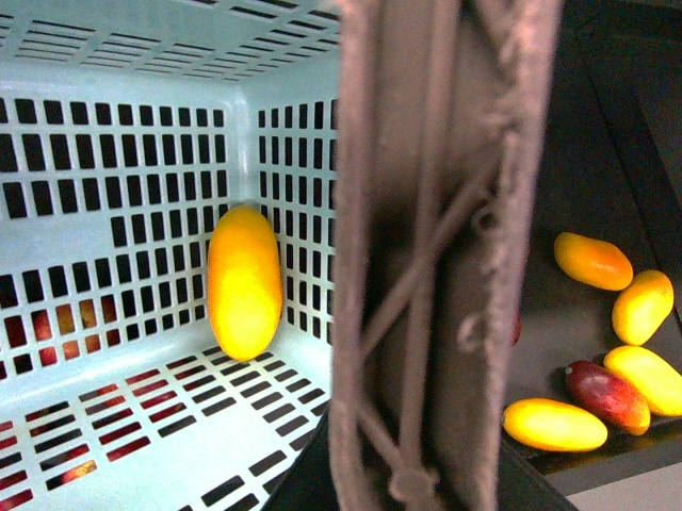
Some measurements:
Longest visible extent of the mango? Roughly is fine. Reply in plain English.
Estimated 11 cm.
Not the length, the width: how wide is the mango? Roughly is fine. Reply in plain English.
About 5 cm, judging by the image.
